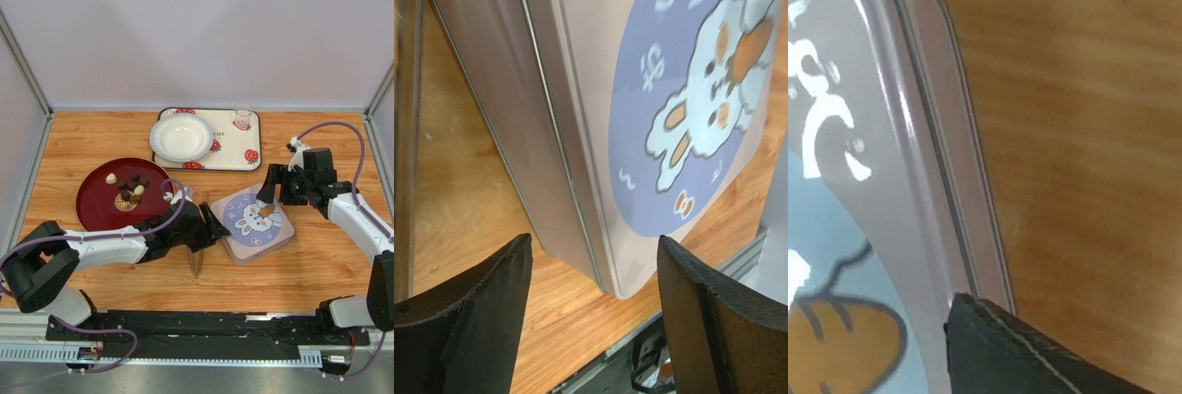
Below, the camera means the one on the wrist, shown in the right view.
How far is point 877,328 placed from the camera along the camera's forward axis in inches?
7.17

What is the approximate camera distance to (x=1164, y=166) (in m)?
0.232

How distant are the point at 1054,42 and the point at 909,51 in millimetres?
66

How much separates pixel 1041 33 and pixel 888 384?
10.0cm

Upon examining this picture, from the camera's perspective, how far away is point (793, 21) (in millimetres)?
172

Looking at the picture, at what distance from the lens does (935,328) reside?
0.590ft

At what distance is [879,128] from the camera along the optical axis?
0.569 feet

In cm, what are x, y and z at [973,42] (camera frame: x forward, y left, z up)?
(23.4, 0.4, 4.1)

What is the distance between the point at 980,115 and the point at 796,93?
0.234 feet

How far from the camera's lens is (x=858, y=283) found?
0.593 ft

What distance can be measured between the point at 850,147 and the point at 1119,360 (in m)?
0.103

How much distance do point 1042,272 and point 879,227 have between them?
0.073 m

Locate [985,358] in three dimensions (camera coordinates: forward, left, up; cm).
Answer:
(12.4, 0.0, -2.3)

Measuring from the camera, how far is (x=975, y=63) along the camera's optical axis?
23.5 cm

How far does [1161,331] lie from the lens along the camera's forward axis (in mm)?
238

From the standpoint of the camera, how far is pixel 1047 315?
0.241 m

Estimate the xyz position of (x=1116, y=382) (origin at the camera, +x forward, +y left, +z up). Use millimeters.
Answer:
(107, -14, -22)
